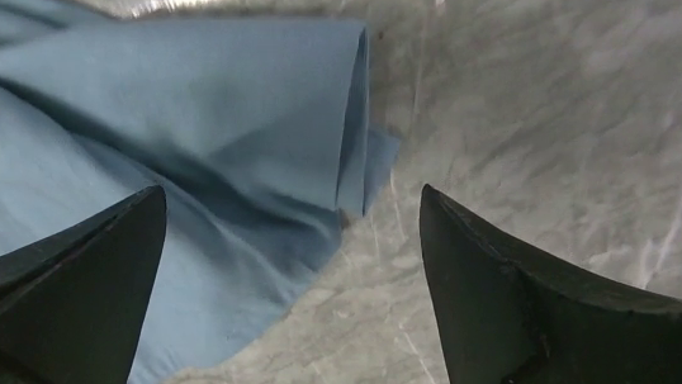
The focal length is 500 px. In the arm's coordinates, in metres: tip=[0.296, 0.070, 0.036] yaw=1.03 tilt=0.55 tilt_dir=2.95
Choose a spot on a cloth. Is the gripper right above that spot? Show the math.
Cloth: pixel (42, 108)
Where the gripper would land: (302, 176)
Error right in the picture ≈ -0.086 m
Error up in the picture ≈ 0.022 m
Picture right, in the arm's axes = (cos(yaw), sin(yaw)) = (cos(1.03), sin(1.03)) = (0.515, 0.857)
Picture up, in the arm's axes = (-sin(yaw), cos(yaw)) = (-0.857, 0.515)
Move = error right × picture right + error up × picture up = -0.086 × (0.515, 0.857) + 0.022 × (-0.857, 0.515) = (-0.063, -0.062) m
Target = tip + move = (0.296, 0.070) + (-0.063, -0.062) = (0.233, 0.008) m
Distance to move = √((-0.063)² + (-0.062)²) = 0.088 m
Lined up (within 0.02 m)? 0.088 ≥ 0.02, so no
